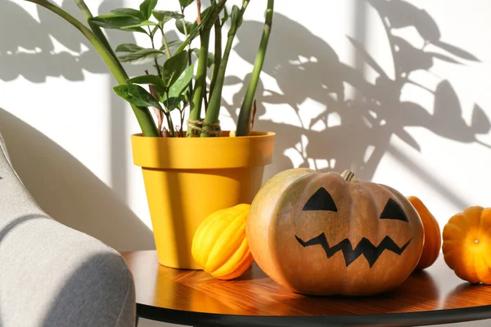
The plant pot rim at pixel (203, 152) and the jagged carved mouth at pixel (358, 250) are 0.29 meters apart.
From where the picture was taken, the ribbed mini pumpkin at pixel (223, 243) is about 1.26 meters away.
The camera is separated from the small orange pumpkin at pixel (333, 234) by 1.16 meters.
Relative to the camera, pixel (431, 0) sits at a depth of 1.68 meters.
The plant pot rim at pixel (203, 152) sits 1.33 meters from the camera.
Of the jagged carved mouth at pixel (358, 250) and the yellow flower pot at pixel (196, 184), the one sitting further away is the yellow flower pot.
